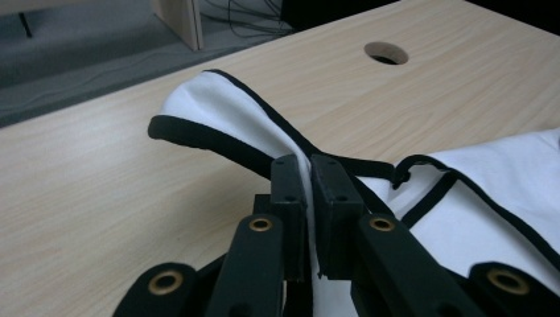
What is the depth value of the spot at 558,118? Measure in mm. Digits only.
263
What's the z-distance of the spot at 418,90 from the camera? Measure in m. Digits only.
0.275
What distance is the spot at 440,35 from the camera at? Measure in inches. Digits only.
14.2
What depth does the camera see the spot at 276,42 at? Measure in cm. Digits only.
31.4
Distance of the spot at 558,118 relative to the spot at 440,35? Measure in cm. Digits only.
16.4
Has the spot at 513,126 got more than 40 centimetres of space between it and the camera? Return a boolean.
False
